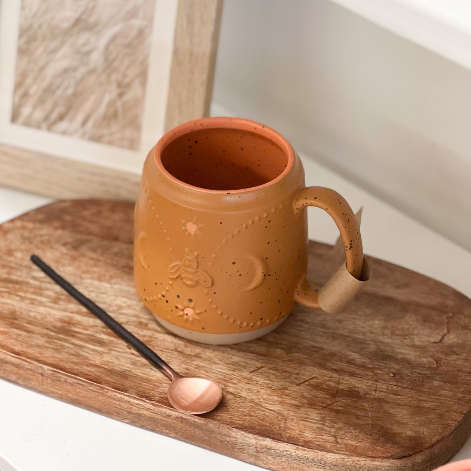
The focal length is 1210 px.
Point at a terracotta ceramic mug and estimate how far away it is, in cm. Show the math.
Pixel: (232, 232)
Opposite edges: (181, 125), (275, 326)
Size in pixels = √((275 - 181)² + (326 - 125)²) = 222 px
Physical size ≈ 12.2 cm
Depth = focal length × physical size / size in pixels = 1210 × 12.2 / 222 = 66.5 cm
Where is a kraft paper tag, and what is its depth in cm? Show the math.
Pixel: (341, 289)
Opposite edges: (320, 308), (366, 264)
Size in pixels = √((366 - 320)² + (308 - 264)²) = 64 px
Physical size ≈ 3.5 cm
Depth = focal length × physical size / size in pixels = 1210 × 3.5 / 64 = 66.2 cm
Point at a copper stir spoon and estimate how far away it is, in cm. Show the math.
Pixel: (179, 386)
Opposite edges: (31, 257), (212, 408)
Size in pixels = √((212 - 31)² + (408 - 257)²) = 236 px
Physical size ≈ 13.0 cm
Depth = focal length × physical size / size in pixels = 1210 × 13.0 / 236 = 66.7 cm
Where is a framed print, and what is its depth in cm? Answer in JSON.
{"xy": [74, 26], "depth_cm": 80.6}
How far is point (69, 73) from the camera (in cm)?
81.7
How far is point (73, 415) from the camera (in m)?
0.672
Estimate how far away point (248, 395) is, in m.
0.665
